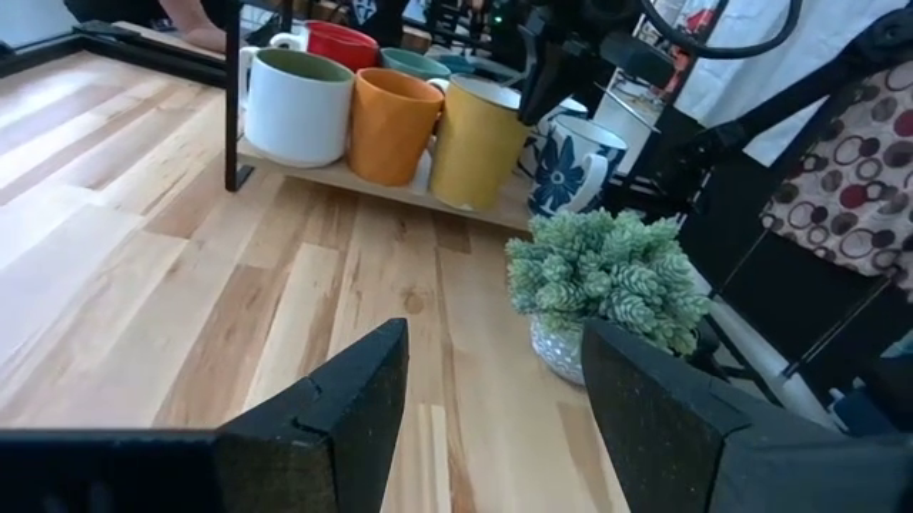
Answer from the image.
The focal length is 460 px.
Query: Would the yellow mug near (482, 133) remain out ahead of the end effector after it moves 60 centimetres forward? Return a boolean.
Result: False
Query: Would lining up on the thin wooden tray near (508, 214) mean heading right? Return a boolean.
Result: True
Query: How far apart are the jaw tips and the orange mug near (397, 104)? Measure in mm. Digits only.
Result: 368
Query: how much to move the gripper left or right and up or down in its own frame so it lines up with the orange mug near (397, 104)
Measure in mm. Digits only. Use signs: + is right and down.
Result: [-70, -45]
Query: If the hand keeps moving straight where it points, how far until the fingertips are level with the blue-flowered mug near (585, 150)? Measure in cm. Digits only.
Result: 38.6
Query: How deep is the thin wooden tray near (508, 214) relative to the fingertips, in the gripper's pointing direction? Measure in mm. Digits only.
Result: 416
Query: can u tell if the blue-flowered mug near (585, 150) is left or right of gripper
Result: right
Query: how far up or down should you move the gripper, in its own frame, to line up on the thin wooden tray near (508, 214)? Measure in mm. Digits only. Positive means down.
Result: 75
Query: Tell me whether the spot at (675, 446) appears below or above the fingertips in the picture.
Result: Below
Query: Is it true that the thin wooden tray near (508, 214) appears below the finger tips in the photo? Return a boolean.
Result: False
